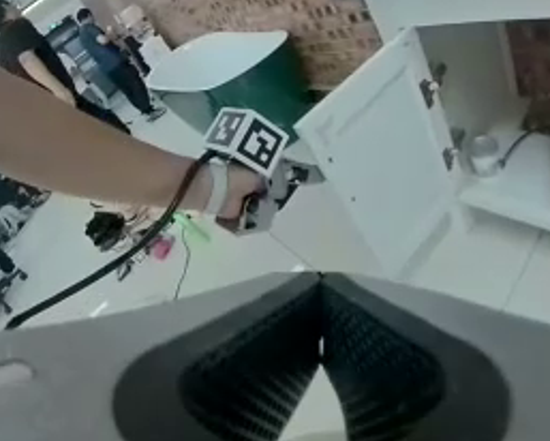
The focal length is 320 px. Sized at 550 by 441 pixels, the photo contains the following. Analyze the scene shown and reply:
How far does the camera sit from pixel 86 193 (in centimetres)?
36.0

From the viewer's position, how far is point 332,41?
1342mm

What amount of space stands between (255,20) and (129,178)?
1.744 metres

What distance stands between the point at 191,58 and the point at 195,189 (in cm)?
210.3

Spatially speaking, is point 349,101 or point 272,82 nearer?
point 349,101

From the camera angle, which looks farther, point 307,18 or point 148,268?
point 148,268

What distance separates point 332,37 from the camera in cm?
131.7

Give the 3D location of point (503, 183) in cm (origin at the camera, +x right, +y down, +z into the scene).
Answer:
(53.0, -5.8, 64.9)

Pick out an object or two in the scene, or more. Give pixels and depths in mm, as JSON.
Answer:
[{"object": "open door", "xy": [388, 146], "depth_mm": 560}]

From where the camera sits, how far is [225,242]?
1.515 metres

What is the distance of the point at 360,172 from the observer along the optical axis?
1.800 feet

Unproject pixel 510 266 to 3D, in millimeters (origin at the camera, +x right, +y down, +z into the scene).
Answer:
(610, 160, 756)

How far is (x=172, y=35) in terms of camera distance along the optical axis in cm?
319.7

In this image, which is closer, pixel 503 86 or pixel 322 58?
pixel 503 86

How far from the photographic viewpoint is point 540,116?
0.735 metres

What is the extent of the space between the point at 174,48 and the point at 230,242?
3.068 meters

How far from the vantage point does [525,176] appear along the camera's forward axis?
622 mm

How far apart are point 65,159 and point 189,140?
92.94 inches
